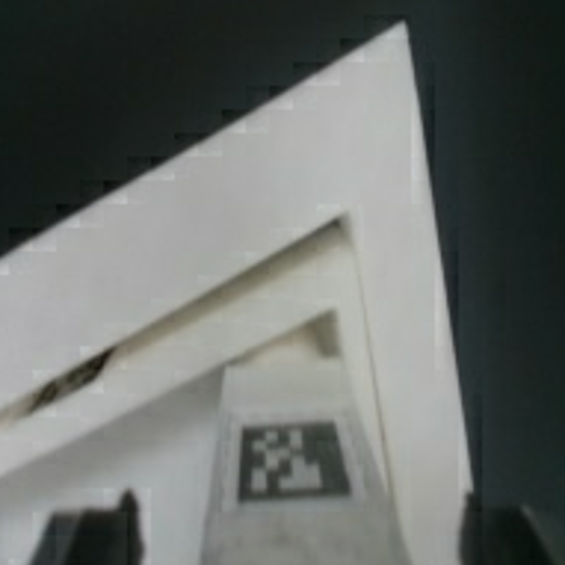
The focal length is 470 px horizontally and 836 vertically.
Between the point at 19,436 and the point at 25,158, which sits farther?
the point at 25,158

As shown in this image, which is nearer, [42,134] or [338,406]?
[338,406]

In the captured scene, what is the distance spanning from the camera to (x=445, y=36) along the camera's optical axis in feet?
0.452

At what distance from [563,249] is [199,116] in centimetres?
11.3

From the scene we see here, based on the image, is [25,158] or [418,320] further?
[25,158]

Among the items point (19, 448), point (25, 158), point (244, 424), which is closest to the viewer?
point (244, 424)

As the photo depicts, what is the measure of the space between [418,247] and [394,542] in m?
0.056

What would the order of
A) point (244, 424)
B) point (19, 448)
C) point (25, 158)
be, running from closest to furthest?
1. point (244, 424)
2. point (19, 448)
3. point (25, 158)

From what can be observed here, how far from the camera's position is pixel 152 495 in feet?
0.484

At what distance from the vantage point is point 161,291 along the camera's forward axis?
11.4cm

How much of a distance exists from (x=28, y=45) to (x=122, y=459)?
2.92 inches

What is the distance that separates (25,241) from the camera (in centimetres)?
14.0

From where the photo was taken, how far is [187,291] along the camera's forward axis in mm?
114

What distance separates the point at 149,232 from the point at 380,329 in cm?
5.8

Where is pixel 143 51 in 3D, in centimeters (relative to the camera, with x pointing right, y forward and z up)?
(-4.0, 13.5, 3.7)

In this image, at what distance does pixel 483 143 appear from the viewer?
5.59 inches

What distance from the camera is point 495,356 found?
5.89 inches

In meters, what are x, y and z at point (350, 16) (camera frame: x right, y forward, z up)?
(0.020, 0.136, 0.043)

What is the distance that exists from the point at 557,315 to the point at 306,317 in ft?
0.284

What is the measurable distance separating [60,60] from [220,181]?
59 mm

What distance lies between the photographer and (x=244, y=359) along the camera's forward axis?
0.120 m

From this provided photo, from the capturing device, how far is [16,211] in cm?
13.9

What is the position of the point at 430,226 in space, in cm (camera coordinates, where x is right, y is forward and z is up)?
(3.6, 11.4, 0.8)
